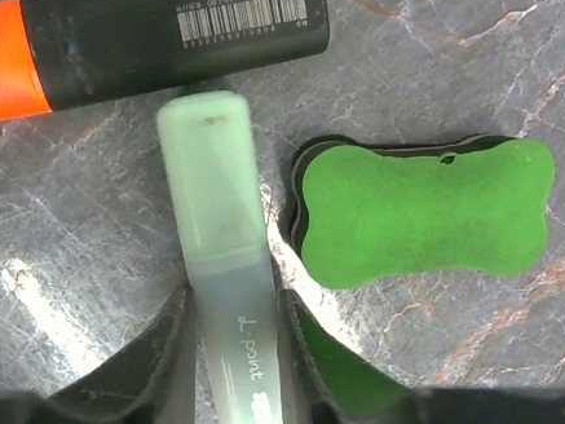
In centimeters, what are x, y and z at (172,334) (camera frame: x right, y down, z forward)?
(-2.3, 2.6, 10.3)

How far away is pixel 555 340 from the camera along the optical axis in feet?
0.594

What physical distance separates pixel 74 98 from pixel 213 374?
81 millimetres

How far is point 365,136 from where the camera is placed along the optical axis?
151mm

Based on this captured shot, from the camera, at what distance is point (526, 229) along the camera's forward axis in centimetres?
14.7

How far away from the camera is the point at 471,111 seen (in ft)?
0.513

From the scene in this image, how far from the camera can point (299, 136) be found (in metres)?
0.148

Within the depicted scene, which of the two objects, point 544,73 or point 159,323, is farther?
point 544,73

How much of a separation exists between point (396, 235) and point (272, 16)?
66mm

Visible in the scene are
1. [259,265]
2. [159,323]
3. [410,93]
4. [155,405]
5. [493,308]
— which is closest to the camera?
[155,405]

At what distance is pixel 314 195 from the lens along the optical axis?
13.4 cm

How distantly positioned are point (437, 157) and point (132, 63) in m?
0.082

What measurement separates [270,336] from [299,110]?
6.4 centimetres

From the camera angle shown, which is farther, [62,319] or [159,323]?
[62,319]

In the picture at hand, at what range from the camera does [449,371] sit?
17.5 cm

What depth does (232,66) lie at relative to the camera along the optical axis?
129 mm

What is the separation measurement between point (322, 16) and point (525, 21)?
6.5cm

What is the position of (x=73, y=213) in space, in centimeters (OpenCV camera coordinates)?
(-5.9, 0.1, 13.9)

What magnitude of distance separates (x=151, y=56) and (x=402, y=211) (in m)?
0.076

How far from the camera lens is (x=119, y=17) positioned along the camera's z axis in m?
0.118

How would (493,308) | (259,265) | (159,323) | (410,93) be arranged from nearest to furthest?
1. (159,323)
2. (259,265)
3. (410,93)
4. (493,308)

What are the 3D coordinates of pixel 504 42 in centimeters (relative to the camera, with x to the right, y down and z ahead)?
(6.5, -5.0, 15.4)

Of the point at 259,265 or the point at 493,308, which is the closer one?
the point at 259,265
